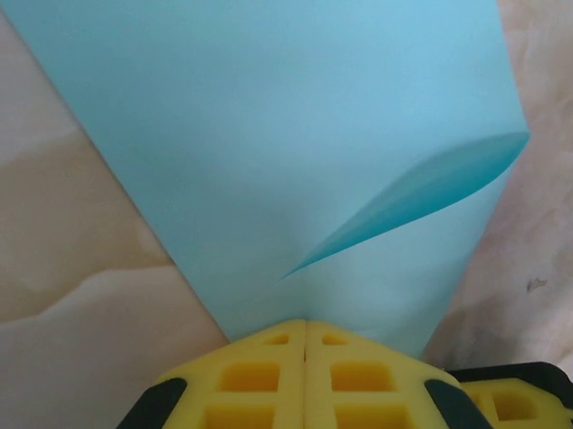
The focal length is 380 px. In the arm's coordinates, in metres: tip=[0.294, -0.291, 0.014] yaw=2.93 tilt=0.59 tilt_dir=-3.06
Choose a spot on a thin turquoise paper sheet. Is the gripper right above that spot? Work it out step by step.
Thin turquoise paper sheet: pixel (271, 110)
Going straight down, the gripper lands at: (304, 337)
Error right in the picture: about -0.008 m
Error up in the picture: about 0.056 m
Picture right, in the arm's axes = (cos(yaw), sin(yaw)) = (cos(2.93), sin(2.93)) = (-0.978, 0.210)
Picture up, in the arm's axes = (-sin(yaw), cos(yaw)) = (-0.210, -0.978)
Move = error right * picture right + error up * picture up = -0.008 * (-0.978, 0.210) + 0.056 * (-0.210, -0.978) = (-0.004, -0.056) m
Target = tip + move = (0.294, -0.291) + (-0.004, -0.056) = (0.290, -0.347) m
Distance to move = sqrt((-0.004)^2 + (-0.056)^2) = 0.056 m
Lined up (within 0.02 m)? 0.056 >= 0.02, so no
